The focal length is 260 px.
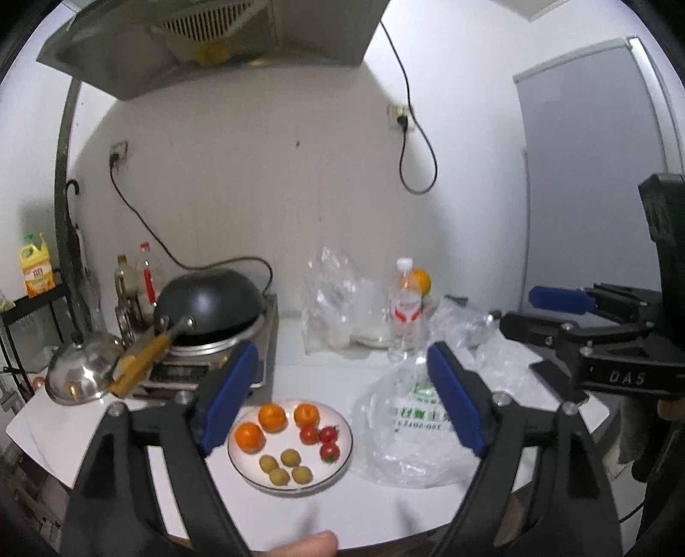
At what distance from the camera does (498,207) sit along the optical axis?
849 millimetres

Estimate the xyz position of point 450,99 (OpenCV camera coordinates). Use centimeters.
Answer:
(40.0, -64.3, 73.1)

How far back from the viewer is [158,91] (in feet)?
1.913

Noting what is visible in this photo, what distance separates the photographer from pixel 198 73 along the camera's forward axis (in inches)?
22.82

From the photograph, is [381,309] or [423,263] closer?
[381,309]

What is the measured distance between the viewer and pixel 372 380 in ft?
1.621

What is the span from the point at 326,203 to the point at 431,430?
656mm

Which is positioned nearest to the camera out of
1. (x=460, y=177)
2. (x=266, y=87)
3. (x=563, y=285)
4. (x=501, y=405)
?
(x=501, y=405)

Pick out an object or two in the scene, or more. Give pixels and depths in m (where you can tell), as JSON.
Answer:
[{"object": "steel lid", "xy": [81, 373]}, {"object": "water bottle", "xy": [405, 309]}, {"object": "white plate", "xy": [338, 465], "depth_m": 0.272}, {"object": "upturned black wok", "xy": [210, 309], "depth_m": 0.512}]

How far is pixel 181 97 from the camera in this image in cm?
61.0

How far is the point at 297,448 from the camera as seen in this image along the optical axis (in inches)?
12.51

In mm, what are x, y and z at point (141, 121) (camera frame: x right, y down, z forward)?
(-706, -553, 601)

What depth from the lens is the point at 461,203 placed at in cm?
82.6

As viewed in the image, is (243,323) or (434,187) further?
(434,187)

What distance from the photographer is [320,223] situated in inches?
30.83

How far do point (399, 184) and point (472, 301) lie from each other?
526 millimetres

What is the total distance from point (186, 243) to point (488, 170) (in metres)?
1.088

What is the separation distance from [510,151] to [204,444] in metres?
1.180
